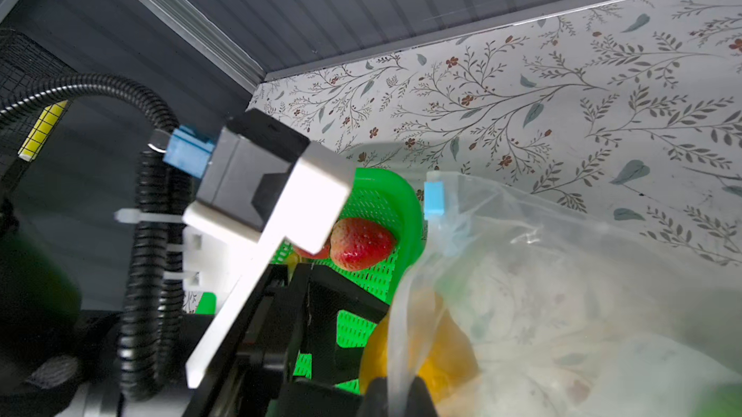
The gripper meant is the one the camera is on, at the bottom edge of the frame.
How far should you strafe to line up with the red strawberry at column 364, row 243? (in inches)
1.3 inches left
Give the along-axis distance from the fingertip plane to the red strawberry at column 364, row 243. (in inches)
10.7 inches
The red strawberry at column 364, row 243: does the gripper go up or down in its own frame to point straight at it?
down
